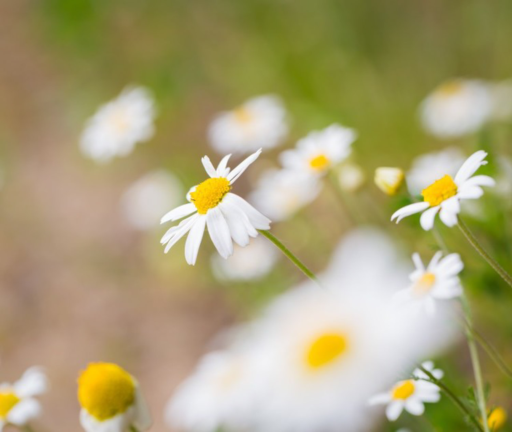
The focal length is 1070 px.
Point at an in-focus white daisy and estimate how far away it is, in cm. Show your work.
Position in the image: (215, 212)
Edges: (166, 252), (260, 150)
Size in pixels = sqrt((260 - 166)**2 + (252 - 150)**2) = 139 px
Physical size ~ 2.2 cm
Distance = focal length * physical size / size in pixels = 1070 * 2.2 / 139 = 16.9 cm
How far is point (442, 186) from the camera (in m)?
0.167
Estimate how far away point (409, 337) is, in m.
0.138
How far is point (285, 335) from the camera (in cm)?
15.4
